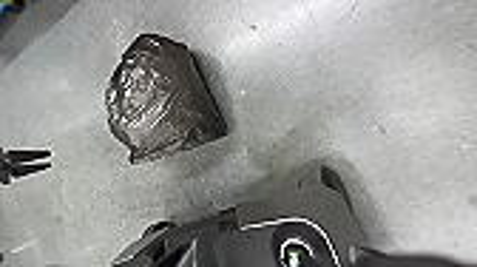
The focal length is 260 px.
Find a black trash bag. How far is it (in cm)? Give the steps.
Pixel: (166, 120)
Edges: (129, 50), (179, 149)
Apparent size = sqrt((179 - 129)^2 + (149 - 50)^2) = 111 px
Real size: about 27.8 cm
Distance = focal length * real size / apparent size = 260 * 27.8 / 111 = 65.1 cm
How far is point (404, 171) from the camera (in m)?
0.58
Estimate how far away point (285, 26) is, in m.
0.66
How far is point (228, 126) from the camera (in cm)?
77.1
